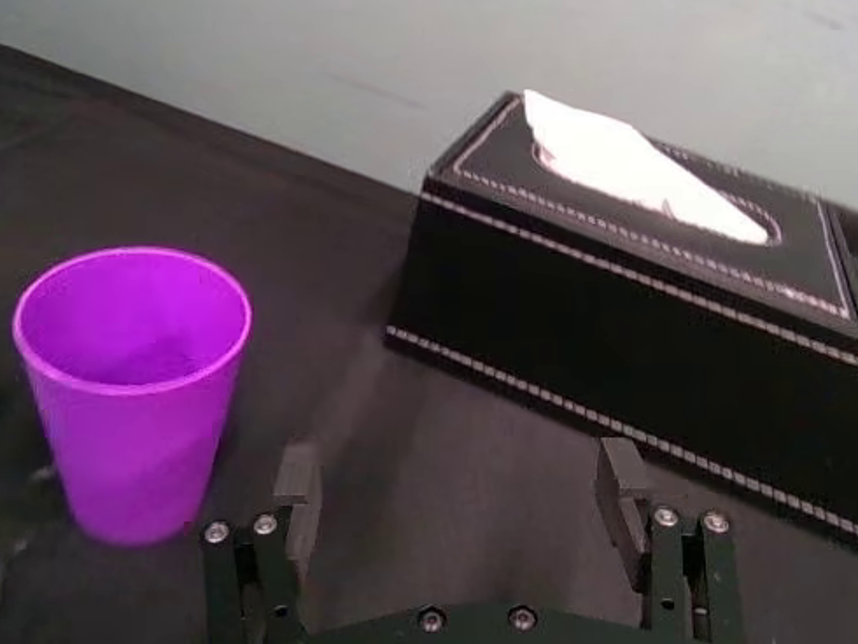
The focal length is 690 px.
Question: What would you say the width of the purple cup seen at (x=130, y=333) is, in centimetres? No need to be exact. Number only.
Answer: 6

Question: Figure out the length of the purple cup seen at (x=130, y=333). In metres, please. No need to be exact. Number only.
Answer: 0.09

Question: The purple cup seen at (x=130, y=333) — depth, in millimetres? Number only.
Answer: 234

